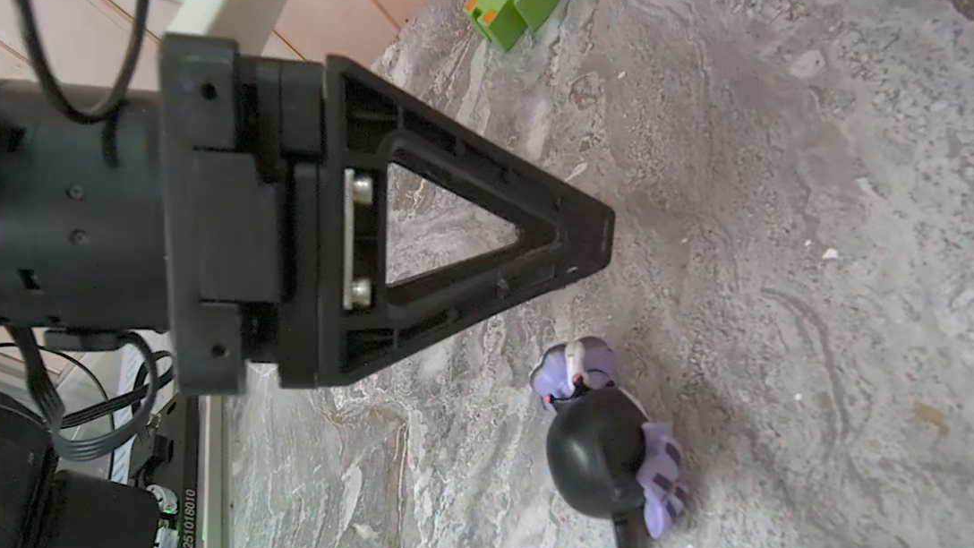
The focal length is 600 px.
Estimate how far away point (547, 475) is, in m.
0.21
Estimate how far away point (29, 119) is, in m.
0.12
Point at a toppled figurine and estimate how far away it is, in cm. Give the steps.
Pixel: (610, 450)
Opposite edges: (559, 491), (667, 423)
Apparent span = sqrt((667 - 559)**2 + (491 - 423)**2) = 128 px
Actual span ~ 3.4 cm
Depth = focal length * actual span / apparent span = 600 * 3.4 / 128 = 15.9 cm
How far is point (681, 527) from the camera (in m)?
0.17
